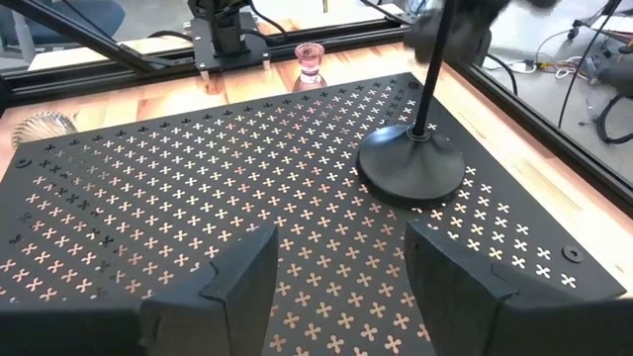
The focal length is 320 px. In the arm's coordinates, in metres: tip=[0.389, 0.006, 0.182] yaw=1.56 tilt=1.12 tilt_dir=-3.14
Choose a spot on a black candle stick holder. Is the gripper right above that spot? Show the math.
Black candle stick holder: pixel (409, 161)
Going straight down, the gripper lands at: (339, 305)
Gap right in the picture ≈ 0.046 m
Gap up in the picture ≈ 0.078 m
Picture right, in the arm's axes = (cos(yaw), sin(yaw)) = (cos(1.56), sin(1.56)) = (0.011, 1.000)
Picture up, in the arm's axes = (-sin(yaw), cos(yaw)) = (-1.000, 0.011)
Move = gap right × picture right + gap up × picture up = 0.046 × (0.011, 1.000) + 0.078 × (-1.000, 0.011) = (-0.077, 0.047) m
Goal = tip + move = (0.389, 0.006) + (-0.077, 0.047) = (0.312, 0.053) m
Length of the move = √((-0.077)² + 0.047²) = 0.090 m
Lined up (within 0.02 m)? 0.090 ≥ 0.02, so no
